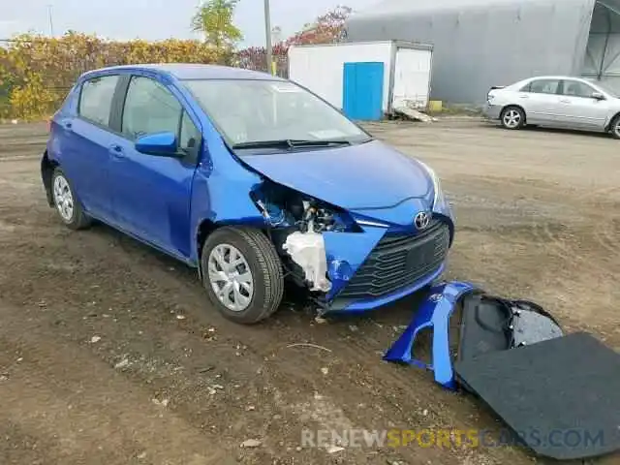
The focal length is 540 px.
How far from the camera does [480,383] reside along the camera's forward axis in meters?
2.79

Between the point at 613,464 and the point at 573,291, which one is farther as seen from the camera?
the point at 573,291

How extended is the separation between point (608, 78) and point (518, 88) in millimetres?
11330

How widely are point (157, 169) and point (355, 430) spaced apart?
7.58 feet

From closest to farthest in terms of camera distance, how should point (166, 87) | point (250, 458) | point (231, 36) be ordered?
point (250, 458) → point (166, 87) → point (231, 36)

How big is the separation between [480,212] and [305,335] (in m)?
3.80

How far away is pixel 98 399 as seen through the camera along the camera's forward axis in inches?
110

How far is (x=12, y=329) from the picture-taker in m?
3.51

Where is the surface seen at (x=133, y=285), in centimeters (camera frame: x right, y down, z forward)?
(-136, 41, 419)

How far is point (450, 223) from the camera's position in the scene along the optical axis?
152 inches

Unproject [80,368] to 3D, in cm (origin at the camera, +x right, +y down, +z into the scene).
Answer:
(-130, 77, 308)

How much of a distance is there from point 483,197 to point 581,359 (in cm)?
457

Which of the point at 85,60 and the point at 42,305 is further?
the point at 85,60

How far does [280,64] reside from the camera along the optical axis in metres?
24.0

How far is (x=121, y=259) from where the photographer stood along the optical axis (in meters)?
4.70

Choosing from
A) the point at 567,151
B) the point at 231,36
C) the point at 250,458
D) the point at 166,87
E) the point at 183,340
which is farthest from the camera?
the point at 231,36

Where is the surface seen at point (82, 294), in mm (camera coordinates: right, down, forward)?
(-1669, 459, 4004)

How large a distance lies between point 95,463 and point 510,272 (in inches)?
140

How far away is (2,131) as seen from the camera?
1377cm

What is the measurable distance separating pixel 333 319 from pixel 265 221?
0.87 metres

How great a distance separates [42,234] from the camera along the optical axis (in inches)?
209

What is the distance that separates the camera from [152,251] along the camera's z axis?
4871mm
